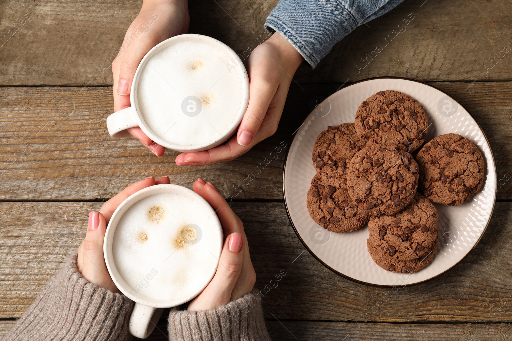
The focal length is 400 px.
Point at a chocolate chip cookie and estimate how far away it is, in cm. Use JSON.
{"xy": [450, 169], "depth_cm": 41.1}
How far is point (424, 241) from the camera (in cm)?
40.4
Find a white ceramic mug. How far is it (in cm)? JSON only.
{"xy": [137, 118], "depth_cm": 34.4}
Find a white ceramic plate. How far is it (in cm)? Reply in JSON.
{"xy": [354, 243], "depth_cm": 43.1}
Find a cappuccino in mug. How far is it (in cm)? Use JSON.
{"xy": [162, 250], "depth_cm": 36.0}
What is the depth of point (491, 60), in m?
0.467
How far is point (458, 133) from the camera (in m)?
0.425
